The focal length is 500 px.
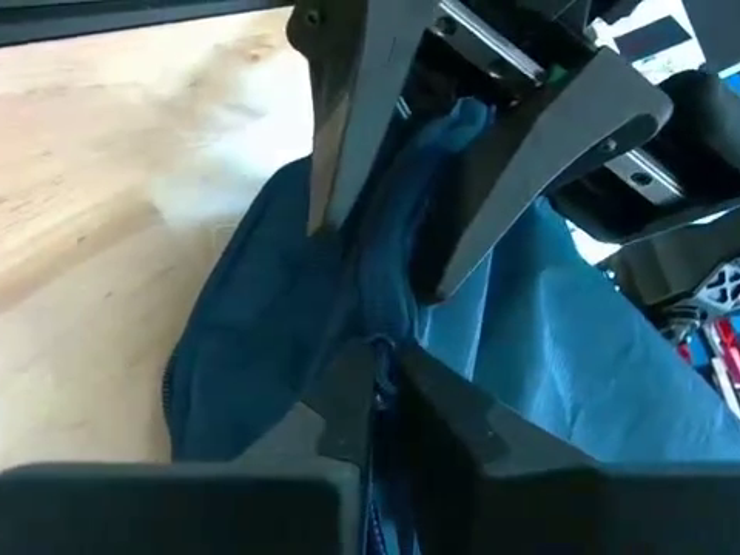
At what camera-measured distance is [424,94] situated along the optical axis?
164 mm

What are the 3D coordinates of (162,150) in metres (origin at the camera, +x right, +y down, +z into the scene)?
(-0.092, -0.056, 0.218)

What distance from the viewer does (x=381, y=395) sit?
0.312 ft

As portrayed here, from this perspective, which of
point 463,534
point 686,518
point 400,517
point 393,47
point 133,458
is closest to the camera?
point 686,518

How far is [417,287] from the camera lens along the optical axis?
11.8 cm

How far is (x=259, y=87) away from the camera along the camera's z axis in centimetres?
29.6

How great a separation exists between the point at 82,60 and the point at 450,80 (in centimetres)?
15.1

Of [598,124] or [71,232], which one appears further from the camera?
[71,232]

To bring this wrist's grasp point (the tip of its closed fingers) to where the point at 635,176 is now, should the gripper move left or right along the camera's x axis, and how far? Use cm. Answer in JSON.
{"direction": "right", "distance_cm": 8.2}

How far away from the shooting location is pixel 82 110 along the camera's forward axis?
0.628ft

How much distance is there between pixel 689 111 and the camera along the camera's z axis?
148mm

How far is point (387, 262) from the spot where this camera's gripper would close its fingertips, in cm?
2.3

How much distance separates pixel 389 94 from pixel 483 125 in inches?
1.89

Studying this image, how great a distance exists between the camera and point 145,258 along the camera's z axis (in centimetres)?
19.2

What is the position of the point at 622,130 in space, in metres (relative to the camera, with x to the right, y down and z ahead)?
(0.067, -0.039, 0.137)

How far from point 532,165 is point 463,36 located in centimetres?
4.9

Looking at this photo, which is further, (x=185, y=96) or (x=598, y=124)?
(x=185, y=96)

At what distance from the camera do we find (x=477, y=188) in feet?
0.40

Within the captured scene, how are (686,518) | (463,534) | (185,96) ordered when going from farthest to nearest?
(185,96) → (463,534) → (686,518)

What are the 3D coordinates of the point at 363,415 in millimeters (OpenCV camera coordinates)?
(-1, 19, 71)

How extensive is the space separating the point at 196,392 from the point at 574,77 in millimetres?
143

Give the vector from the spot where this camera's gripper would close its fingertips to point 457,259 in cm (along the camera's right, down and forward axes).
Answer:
(1.4, -2.3, 0.7)

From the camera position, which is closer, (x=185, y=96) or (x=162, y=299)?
(x=162, y=299)

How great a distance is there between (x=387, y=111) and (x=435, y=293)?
0.04 m

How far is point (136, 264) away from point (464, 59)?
137 mm

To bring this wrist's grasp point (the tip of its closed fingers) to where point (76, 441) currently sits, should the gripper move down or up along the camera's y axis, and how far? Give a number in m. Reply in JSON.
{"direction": "down", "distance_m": 0.032}

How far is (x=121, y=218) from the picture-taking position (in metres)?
0.19
